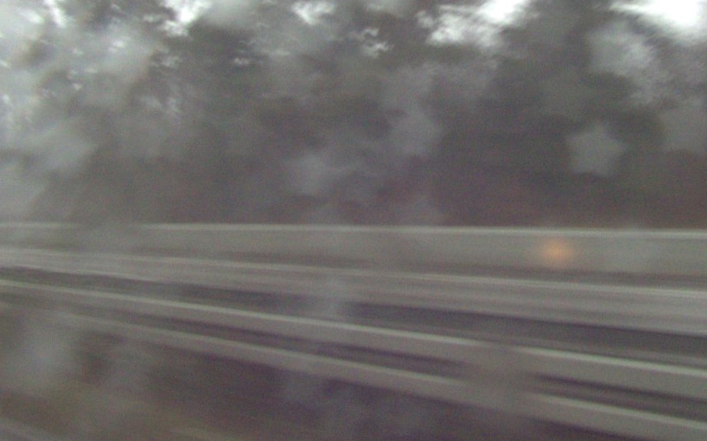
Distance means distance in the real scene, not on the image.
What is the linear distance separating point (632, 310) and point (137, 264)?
373 cm

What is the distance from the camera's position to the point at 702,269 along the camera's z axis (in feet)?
10.2

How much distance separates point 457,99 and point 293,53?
1163cm

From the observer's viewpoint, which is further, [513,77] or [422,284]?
[513,77]

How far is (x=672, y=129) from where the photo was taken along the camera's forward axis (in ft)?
107

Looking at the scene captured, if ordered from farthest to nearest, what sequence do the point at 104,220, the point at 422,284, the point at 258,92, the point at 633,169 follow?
1. the point at 104,220
2. the point at 258,92
3. the point at 633,169
4. the point at 422,284

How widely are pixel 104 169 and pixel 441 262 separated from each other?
172ft

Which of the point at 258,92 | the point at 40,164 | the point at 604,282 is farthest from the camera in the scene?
the point at 40,164

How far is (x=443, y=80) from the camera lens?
31.8 metres

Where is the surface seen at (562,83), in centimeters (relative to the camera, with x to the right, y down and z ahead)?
(874, -559, 3156)

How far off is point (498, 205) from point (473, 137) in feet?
96.3

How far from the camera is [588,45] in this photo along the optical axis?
104 ft

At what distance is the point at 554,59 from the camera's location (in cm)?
3213

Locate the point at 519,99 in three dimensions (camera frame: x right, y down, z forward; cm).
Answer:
(694, -494, 3165)

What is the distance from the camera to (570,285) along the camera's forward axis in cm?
349

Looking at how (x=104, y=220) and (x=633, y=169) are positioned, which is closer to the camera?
(x=633, y=169)

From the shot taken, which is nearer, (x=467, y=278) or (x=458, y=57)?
(x=467, y=278)

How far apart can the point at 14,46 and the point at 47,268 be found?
63750 millimetres

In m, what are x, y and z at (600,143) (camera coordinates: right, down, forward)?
(10.39, -3.14, 31.84)

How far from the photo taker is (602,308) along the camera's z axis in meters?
3.51

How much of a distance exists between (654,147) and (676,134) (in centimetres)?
107

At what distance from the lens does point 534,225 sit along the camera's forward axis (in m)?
3.68

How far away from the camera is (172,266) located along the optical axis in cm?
564
